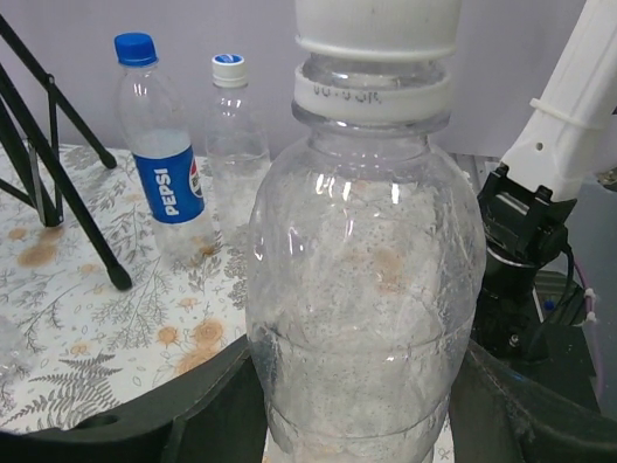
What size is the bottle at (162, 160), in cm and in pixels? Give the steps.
True size: about 23.7 cm
Endpoints: (131, 33), (189, 264)
Size in pixels = sqrt((189 - 131)^2 + (264 - 33)^2) = 238 px
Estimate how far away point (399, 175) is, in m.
0.088
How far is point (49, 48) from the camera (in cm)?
64.1
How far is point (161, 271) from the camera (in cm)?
51.5
